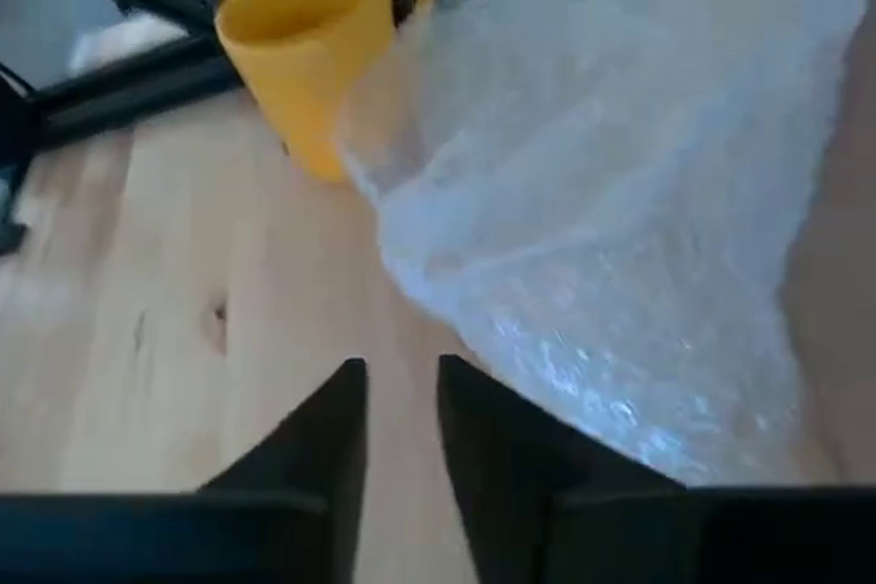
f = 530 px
Lateral offset, tool tip to the mug located at column 305, row 73? Answer in cm. Answer in JSON. Positive means left.
Answer: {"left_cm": 3.7}
Ignoring left-right and up-down, how far ahead of the fingers along the gripper's axis is the mug located at column 305, row 73? Answer in cm. Answer in JSON.
Answer: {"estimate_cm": 17.4}
